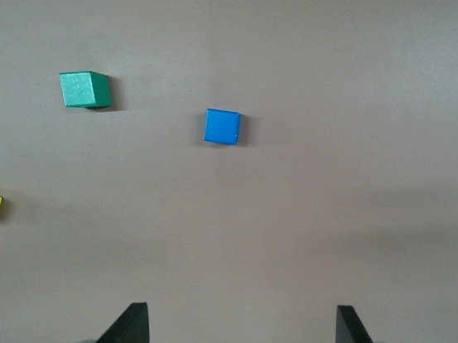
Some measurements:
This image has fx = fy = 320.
What lateral offset do the fingertips have to make up to be aligned with the blue block @ (221, 128)? In cm, please. Just the number. Use signs: + is right.
-5.7
If I'm looking through this camera, how far away is the blue block @ (221, 128)? In cm, please. Just the number.
49.9
Is it an upward or downward move in the gripper's image to point at the blue block @ (221, 128)?
up
